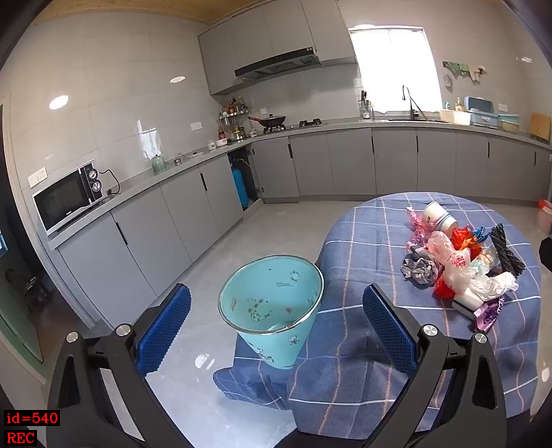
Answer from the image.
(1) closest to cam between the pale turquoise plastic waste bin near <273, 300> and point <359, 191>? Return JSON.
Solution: {"value": "pale turquoise plastic waste bin near <273, 300>"}
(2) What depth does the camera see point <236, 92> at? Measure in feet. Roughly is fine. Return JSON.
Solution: {"value_ft": 8}
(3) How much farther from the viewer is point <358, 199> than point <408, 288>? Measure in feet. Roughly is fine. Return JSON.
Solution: {"value_ft": 6}
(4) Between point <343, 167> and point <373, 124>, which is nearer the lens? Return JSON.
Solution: {"value": "point <373, 124>"}
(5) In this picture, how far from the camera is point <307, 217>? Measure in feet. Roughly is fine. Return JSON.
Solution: {"value_ft": 7}
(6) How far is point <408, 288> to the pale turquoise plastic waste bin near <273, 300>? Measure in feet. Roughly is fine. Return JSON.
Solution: {"value_ft": 1}
